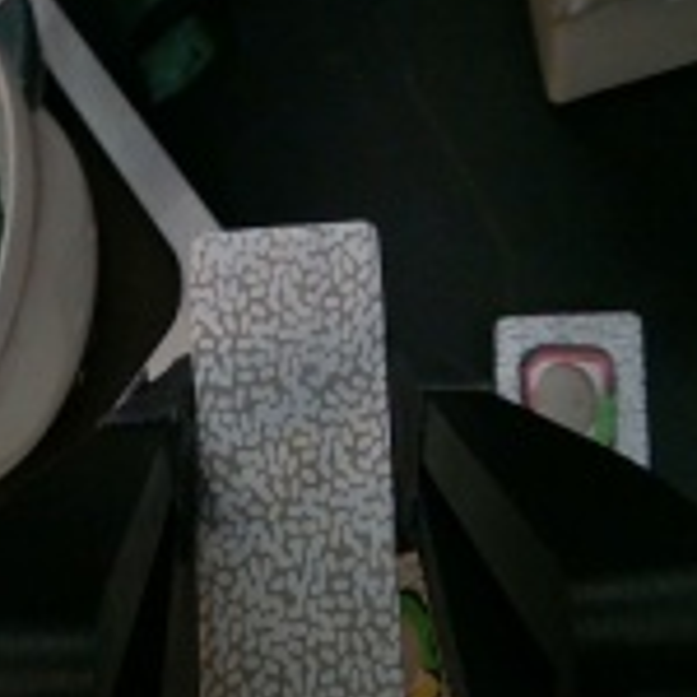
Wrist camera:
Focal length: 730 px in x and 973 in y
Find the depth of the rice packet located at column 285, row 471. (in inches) 5.0 inches
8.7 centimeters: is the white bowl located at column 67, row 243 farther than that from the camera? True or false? True
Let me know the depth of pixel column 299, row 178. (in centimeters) 26.2 centimeters
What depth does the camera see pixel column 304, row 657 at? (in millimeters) 125 millimeters
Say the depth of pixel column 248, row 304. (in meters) 0.128 meters
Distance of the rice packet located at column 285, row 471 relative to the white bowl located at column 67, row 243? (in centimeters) 12.3 centimeters
